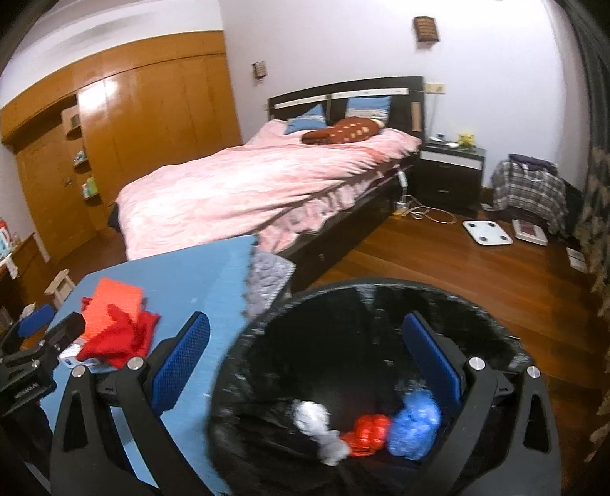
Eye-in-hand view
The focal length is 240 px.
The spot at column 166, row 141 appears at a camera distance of 253 centimetres.
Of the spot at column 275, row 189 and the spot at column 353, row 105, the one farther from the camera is the spot at column 353, row 105.
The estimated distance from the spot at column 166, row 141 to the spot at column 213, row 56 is 149 centimetres.
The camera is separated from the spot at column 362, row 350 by 31 centimetres.
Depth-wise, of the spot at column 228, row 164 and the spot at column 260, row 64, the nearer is the spot at column 228, row 164.
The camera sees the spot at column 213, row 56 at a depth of 244 centimetres.
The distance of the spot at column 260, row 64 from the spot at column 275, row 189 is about 260 centimetres.
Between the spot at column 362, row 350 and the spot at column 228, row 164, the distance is 138 centimetres.
